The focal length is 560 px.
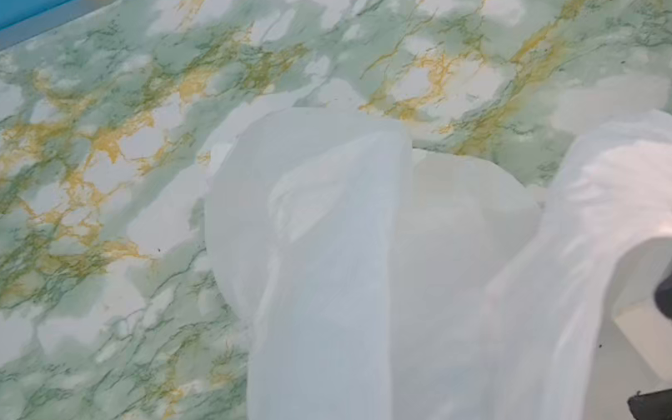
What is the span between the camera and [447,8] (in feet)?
1.386

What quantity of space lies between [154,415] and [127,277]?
0.097 metres

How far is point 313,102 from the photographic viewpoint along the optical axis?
434mm

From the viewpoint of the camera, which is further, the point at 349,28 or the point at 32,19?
the point at 32,19

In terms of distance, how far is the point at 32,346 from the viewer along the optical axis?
1.478ft

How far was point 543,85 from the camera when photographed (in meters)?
0.389

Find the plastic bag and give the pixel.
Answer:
(353,334)

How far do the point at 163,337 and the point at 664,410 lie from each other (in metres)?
0.327

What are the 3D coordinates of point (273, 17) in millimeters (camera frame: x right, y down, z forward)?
(-47, -149, 461)

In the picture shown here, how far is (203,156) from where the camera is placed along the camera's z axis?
450 millimetres

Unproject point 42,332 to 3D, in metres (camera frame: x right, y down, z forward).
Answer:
(-0.213, 0.083, 0.451)

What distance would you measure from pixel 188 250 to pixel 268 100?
0.122m

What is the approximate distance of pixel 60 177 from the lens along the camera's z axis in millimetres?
479

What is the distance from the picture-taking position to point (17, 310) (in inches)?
18.17

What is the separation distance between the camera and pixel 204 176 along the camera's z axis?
445 mm

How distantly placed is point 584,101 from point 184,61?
1.037 feet
